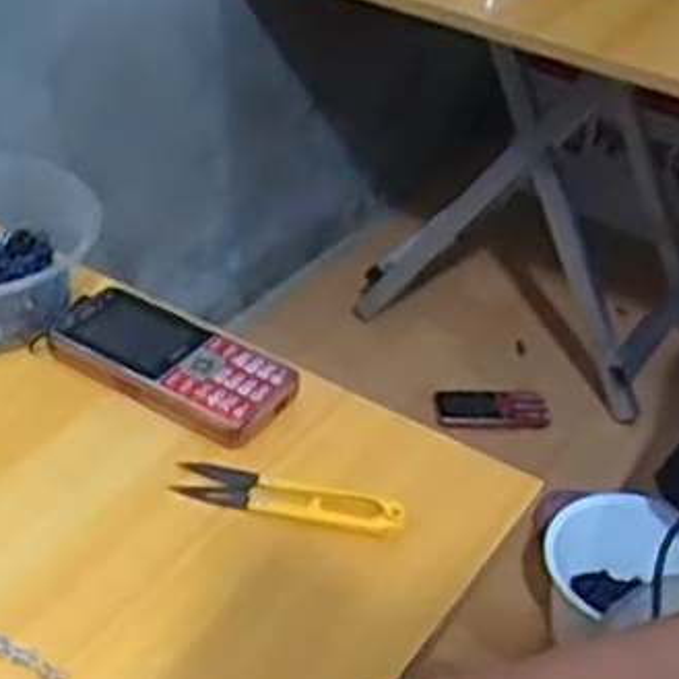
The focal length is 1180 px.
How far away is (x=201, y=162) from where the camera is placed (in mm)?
1370

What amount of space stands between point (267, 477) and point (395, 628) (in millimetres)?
103

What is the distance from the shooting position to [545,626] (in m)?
1.14

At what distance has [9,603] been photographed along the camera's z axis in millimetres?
484

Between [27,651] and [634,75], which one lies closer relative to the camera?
[27,651]

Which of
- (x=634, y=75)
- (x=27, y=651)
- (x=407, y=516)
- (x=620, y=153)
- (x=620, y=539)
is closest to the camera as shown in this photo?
(x=27, y=651)

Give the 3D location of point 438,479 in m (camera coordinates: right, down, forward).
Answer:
(0.048, 0.069, 0.584)

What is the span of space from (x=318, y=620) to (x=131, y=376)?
17.1 centimetres

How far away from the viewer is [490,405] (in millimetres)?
1428

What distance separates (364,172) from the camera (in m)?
1.68

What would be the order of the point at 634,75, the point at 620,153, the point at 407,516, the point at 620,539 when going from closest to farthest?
the point at 407,516, the point at 634,75, the point at 620,539, the point at 620,153

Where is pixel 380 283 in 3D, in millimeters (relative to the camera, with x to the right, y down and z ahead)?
(52, -72, 1524)

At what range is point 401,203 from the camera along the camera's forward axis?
180.1 centimetres

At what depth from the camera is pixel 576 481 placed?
1404 millimetres

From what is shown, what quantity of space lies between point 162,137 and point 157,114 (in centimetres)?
3.0

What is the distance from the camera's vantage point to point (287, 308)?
1.48 meters

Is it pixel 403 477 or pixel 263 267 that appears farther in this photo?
pixel 263 267

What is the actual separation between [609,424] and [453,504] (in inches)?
35.21

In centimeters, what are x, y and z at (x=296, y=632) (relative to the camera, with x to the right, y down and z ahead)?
(-1.8, 12.0, 48.7)

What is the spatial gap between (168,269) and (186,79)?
0.23 m

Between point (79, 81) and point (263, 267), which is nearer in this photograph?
point (79, 81)

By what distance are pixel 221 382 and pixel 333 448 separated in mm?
65

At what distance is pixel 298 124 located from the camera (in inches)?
58.37
